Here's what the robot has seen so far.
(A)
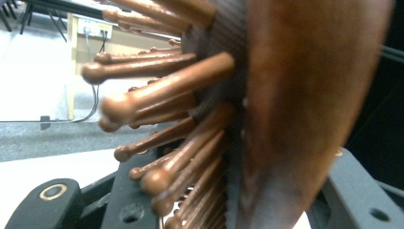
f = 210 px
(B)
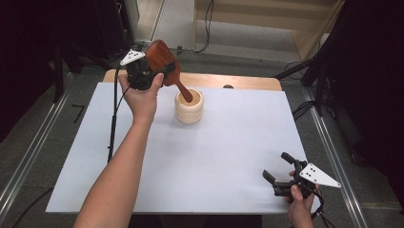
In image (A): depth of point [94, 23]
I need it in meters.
Close to 1.16 m.

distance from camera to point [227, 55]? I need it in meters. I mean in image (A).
Its depth is about 0.05 m.

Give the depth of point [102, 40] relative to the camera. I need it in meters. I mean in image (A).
1.23 m from the camera.

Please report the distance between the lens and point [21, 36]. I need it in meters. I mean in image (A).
Approximately 2.33 m.

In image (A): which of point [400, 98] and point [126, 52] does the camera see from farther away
Point [126, 52], it's more distant.

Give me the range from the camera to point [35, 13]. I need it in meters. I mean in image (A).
Somewhere near 2.88 m.

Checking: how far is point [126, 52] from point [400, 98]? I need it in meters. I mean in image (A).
Roughly 1.47 m in a straight line.

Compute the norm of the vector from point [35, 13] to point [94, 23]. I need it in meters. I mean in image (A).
It's about 2.59 m.

